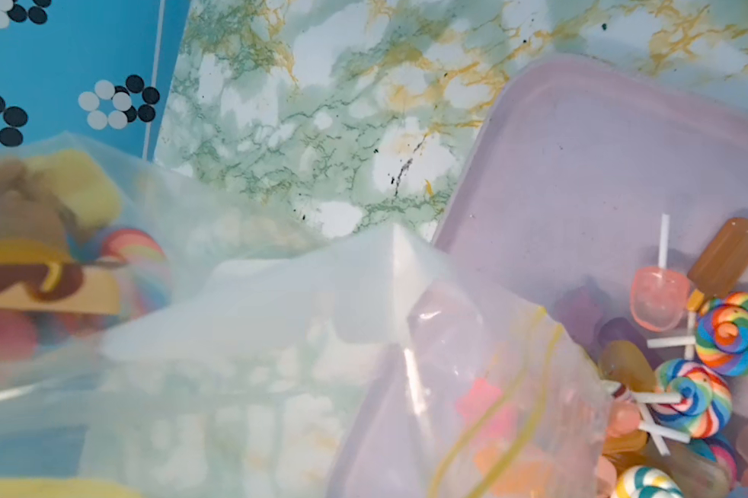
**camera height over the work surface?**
8.6 in.

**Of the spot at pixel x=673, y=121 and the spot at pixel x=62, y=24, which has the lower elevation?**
The spot at pixel x=673, y=121.

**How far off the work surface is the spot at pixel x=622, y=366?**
0.6 in.

